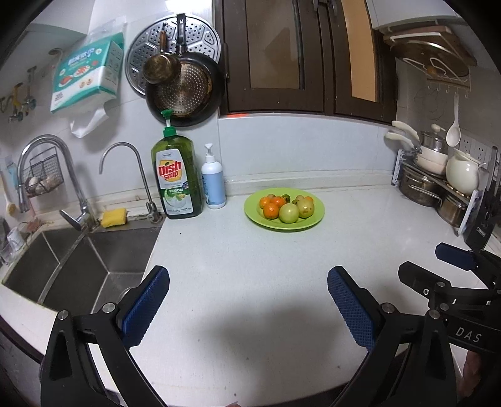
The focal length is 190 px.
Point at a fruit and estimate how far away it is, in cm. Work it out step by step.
Location: (286, 207)
Opposite edges: (278, 213), (298, 213)
Size in the image = 298 − 278 = 20 px
Real size ≈ 4.7 cm
Distance from the camera = focal length × real size ÷ size in the image = 190 × 4.7 ÷ 20 = 44.6 cm
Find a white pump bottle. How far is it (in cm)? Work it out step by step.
Location: (214, 182)
Opposite edges: (202, 177), (222, 174)
Size in the image = √((222 − 202)² + (177 − 174)²) = 20 px
Real size ≈ 5.7 cm
Distance from the camera = focal length × real size ÷ size in the image = 190 × 5.7 ÷ 20 = 54.1 cm
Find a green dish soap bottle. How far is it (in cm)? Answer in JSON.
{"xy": [176, 175], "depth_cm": 45.3}
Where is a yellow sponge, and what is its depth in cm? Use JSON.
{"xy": [114, 217], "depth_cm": 52.7}
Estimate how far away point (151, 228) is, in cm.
52.2
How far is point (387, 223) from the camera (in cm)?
45.0
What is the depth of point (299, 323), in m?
0.25
